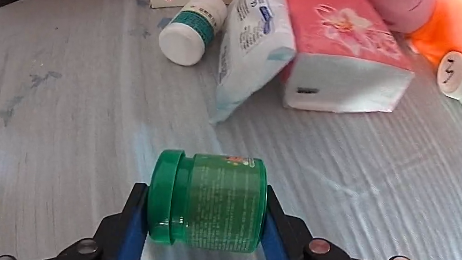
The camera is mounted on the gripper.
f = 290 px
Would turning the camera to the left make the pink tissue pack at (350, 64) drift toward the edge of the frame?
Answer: yes
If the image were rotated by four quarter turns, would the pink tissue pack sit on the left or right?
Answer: right
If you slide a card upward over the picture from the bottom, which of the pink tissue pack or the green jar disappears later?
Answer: the pink tissue pack
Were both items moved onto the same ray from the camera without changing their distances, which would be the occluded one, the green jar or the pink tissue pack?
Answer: the pink tissue pack
